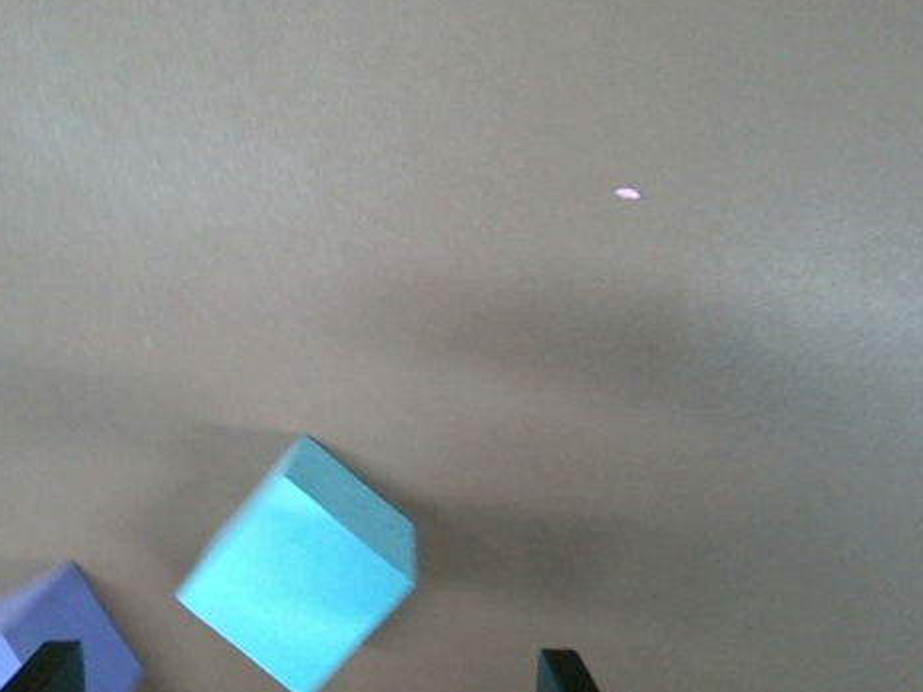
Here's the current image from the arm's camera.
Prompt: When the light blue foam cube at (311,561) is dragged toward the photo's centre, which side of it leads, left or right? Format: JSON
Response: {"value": "right"}

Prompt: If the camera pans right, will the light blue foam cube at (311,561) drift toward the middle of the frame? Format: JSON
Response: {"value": "no"}

